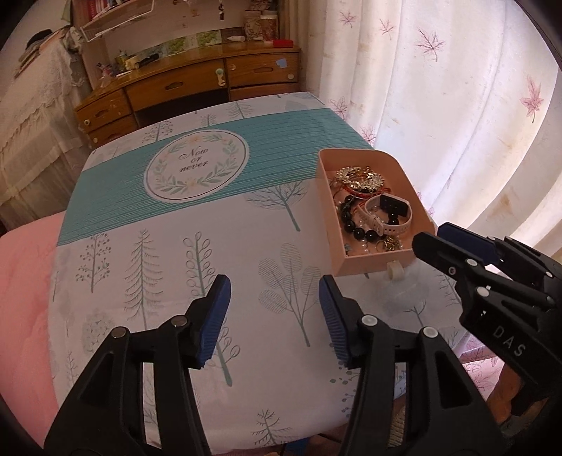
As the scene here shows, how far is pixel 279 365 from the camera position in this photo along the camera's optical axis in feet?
0.59

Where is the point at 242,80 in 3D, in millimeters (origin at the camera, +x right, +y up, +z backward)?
(-151, 647, -843)

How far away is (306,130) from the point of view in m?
0.41

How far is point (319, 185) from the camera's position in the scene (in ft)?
0.99

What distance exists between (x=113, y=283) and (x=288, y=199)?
0.28 meters

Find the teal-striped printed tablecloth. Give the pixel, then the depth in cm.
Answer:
(116, 179), 35.2 cm

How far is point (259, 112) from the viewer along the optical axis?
0.47 m

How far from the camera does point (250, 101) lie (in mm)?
506

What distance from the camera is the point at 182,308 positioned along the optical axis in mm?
216

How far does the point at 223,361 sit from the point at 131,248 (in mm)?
203

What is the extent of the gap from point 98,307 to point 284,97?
0.62 m

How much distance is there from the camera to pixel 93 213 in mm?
303

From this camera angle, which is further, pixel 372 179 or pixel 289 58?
pixel 289 58

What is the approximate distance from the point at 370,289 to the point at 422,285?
78 mm

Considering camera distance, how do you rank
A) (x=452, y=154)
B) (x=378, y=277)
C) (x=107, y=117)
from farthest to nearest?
1. (x=107, y=117)
2. (x=452, y=154)
3. (x=378, y=277)

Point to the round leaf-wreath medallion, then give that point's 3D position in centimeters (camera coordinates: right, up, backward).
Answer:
(196, 170), at (-13.6, 8.6, -34.9)

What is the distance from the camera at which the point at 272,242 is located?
0.870ft

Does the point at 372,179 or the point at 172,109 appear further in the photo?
the point at 172,109

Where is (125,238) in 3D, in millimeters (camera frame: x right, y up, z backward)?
(-227, -28, -271)
